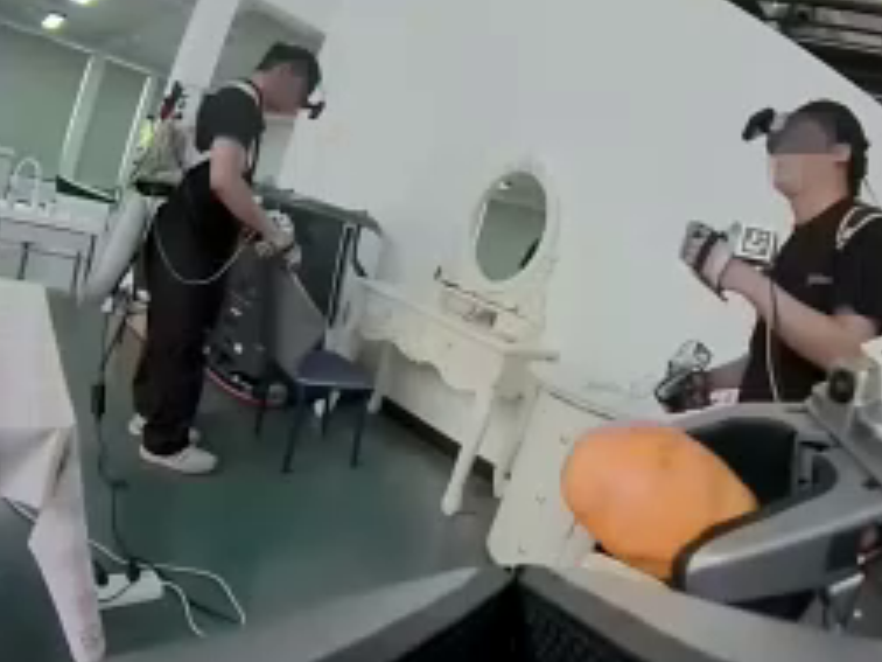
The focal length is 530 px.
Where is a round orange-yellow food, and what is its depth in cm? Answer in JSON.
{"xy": [645, 492], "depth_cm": 19.6}
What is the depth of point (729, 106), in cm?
222.9
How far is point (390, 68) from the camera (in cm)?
332.3
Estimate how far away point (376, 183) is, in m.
3.25
